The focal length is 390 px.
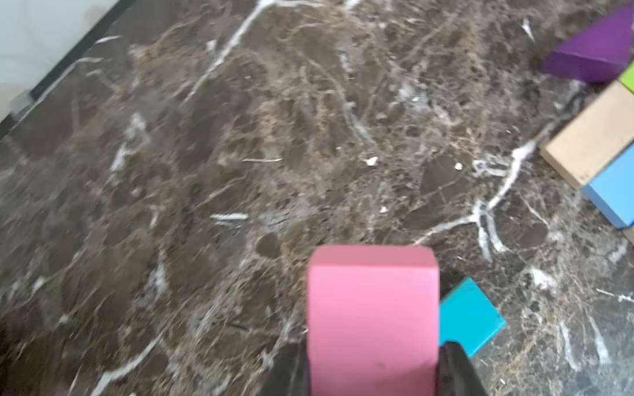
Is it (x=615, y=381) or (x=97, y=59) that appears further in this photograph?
(x=97, y=59)

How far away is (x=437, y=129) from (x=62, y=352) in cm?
28.8

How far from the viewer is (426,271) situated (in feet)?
0.28

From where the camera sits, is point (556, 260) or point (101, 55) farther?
point (101, 55)

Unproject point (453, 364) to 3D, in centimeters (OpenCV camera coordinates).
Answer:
(3.0, 3.3, 8.5)

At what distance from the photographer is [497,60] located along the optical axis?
238 millimetres

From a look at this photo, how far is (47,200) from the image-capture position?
323 mm

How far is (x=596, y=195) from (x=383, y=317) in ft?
0.61

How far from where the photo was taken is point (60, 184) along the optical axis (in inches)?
12.69

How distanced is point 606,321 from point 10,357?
0.38m

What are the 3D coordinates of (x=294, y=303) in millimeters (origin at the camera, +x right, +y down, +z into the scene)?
(-12, 60, 258)

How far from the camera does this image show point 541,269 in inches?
8.56

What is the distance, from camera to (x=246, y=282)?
0.883ft

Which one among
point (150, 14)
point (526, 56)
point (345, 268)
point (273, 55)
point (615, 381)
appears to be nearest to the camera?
point (345, 268)

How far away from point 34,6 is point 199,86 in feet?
0.53

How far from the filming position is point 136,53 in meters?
0.32

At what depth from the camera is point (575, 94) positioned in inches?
8.72

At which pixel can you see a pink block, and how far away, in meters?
(371,294), 0.087 meters
